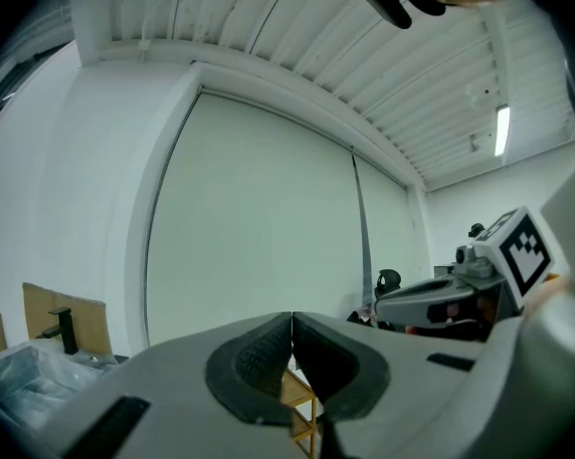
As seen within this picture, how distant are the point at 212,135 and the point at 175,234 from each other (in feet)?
2.45

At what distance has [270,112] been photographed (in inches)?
50.72

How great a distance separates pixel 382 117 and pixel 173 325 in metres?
2.89

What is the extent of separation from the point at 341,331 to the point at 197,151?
115.7 cm

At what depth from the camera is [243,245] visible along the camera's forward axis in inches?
34.88

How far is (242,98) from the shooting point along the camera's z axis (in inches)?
44.62

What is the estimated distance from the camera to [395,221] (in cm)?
204.7

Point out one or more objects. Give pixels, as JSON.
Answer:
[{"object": "rack", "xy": [303, 413]}]

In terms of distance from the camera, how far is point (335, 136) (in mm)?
1669

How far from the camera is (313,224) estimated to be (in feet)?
3.98

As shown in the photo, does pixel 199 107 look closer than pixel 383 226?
Yes

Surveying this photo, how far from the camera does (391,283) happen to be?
1136 mm

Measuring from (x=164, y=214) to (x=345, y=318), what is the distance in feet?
5.09

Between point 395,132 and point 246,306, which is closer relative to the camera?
point 246,306

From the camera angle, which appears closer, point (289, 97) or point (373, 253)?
point (289, 97)

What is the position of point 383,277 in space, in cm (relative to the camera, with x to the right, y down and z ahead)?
(90.3, 44.9, 124.6)

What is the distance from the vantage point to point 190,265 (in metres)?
0.71

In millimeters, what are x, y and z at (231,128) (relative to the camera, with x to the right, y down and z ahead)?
(-434, -797, 1029)
